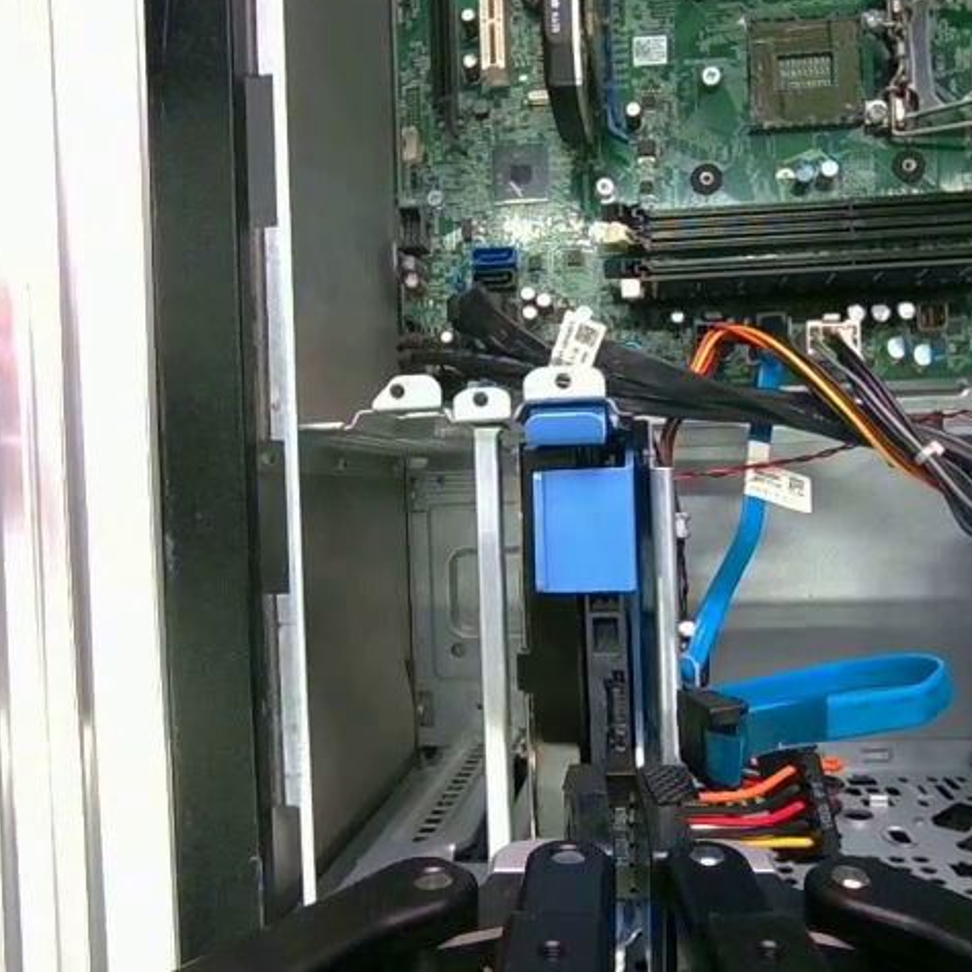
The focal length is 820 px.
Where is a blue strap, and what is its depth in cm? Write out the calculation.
Pixel: (888, 694)
Edges: (707, 740), (949, 679)
Apparent size = sqrt((949 - 707)^2 + (740 - 679)^2) = 250 px
Actual size ≈ 5.6 cm
Depth = focal length * actual size / apparent size = 820 * 5.6 / 250 = 18.4 cm
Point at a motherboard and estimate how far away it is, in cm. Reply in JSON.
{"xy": [669, 160], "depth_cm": 31.3}
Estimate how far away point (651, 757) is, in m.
0.18
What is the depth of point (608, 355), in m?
0.25
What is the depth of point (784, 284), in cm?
29.3
